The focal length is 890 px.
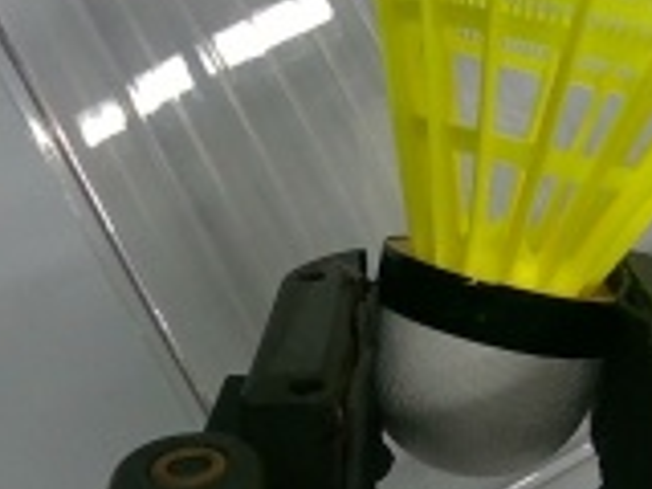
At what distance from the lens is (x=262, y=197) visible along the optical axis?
0.18m

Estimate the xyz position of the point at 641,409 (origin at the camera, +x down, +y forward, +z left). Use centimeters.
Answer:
(1.6, 8.5, -3.2)

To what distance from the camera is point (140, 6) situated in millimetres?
186

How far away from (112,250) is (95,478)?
46 millimetres

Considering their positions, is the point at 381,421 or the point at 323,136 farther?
the point at 323,136

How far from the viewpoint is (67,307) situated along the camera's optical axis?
7.14 inches

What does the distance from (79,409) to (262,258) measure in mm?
47

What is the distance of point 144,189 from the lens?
0.598 feet

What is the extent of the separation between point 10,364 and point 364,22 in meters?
0.10

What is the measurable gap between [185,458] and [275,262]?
0.349ft

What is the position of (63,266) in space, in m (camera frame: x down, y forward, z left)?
(0.005, 0.182, 0.052)

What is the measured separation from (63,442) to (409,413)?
0.10 meters

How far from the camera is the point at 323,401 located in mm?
76

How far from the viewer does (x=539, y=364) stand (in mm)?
90

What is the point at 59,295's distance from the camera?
0.18 m

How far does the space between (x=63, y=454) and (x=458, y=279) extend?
0.12m

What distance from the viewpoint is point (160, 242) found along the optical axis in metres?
0.18

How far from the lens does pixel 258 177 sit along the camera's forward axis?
0.18 m

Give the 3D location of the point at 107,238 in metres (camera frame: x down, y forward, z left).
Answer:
(-0.001, 0.182, 0.043)
